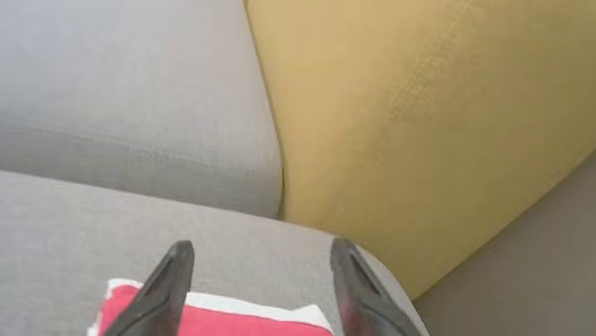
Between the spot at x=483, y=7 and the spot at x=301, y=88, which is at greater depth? The spot at x=301, y=88
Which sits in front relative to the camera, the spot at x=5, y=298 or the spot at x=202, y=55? The spot at x=5, y=298
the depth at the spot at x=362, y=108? Around 41.9 centimetres
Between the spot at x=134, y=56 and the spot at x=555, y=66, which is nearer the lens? The spot at x=555, y=66
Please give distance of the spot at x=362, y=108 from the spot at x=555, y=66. Around 18.4 centimetres
